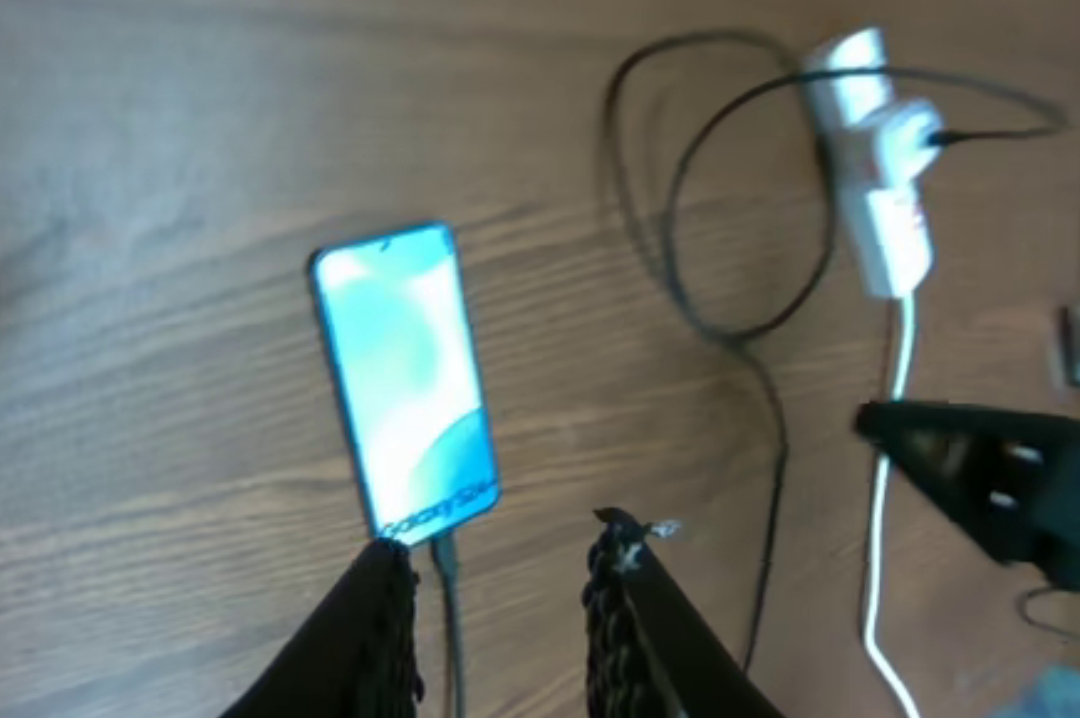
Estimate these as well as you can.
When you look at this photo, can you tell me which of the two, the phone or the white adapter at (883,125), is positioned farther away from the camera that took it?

white adapter

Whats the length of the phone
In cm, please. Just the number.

15.5

